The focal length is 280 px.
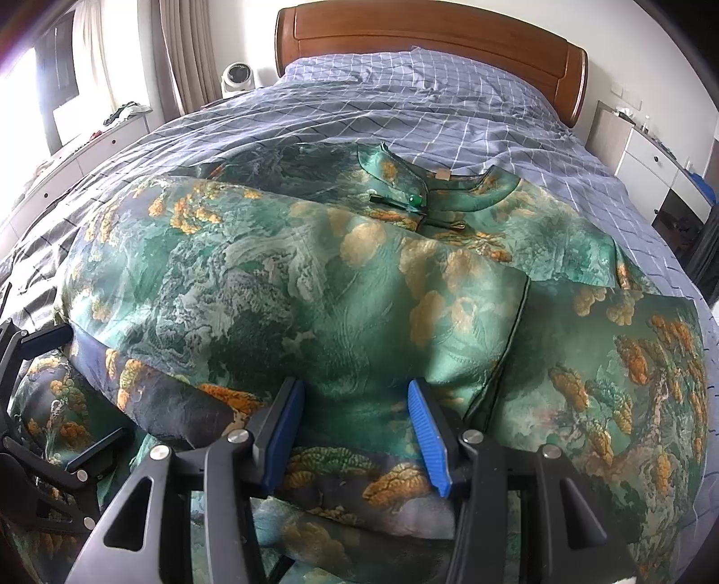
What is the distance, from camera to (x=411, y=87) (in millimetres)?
805

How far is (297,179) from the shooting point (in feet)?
0.66

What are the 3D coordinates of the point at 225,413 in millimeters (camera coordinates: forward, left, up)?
(98, 53, -42)

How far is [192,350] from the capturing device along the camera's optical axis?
109mm

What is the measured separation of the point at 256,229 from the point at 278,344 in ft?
0.21

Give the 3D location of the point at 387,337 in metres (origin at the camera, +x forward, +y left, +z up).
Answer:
(0.116, -0.014, -0.011)

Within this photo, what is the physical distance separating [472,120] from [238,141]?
0.54m

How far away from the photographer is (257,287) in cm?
12.1

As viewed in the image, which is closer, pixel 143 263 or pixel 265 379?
pixel 265 379

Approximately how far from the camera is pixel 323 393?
0.365 feet

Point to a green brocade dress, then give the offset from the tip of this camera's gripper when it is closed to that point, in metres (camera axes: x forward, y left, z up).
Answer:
(315, 279), offset (-0.006, 0.019, 0.051)

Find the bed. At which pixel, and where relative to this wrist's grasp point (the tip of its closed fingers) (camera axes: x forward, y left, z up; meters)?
(449,103), offset (0.577, -0.323, 0.747)

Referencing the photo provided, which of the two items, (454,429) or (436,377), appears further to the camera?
(436,377)

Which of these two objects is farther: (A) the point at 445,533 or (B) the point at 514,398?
(B) the point at 514,398

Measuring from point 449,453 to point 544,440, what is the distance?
0.06m

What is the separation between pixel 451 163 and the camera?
0.32m

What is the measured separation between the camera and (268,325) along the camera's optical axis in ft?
0.38

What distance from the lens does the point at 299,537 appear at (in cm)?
7.3

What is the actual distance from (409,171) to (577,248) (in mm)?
152
